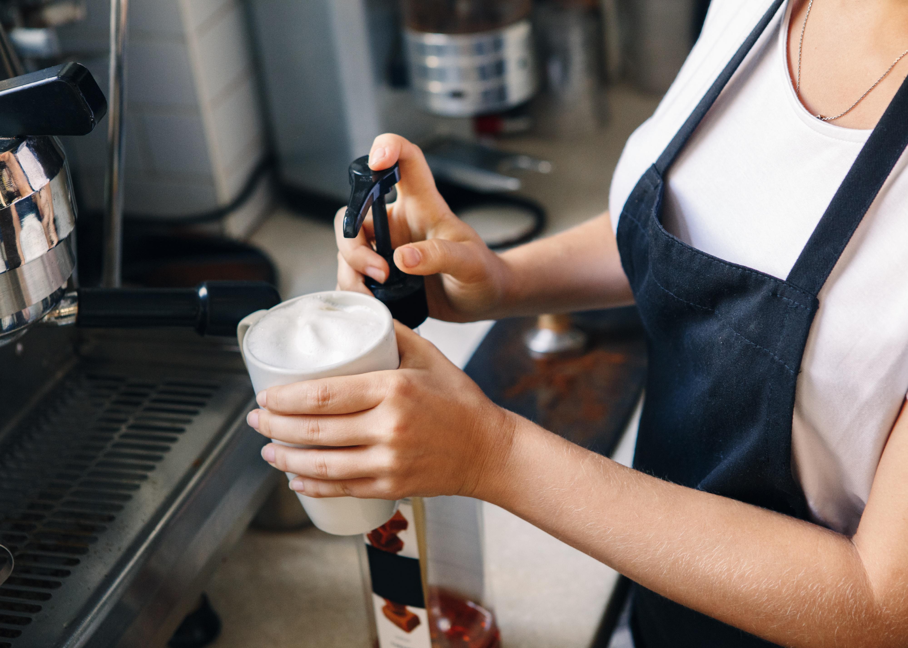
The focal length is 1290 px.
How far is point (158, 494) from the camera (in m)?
0.832
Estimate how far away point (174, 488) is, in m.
0.837
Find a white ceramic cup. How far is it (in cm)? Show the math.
Position in the image: (361, 362)
Edge pixels: (318, 294), (349, 533)
Size in the image = √((349 − 318)² + (533 − 294)²) = 241 px
Actual size ≈ 14.0 cm
Depth = focal length × actual size ÷ size in the image = 1290 × 14.0 ÷ 241 = 74.9 cm
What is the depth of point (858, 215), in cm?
72.6
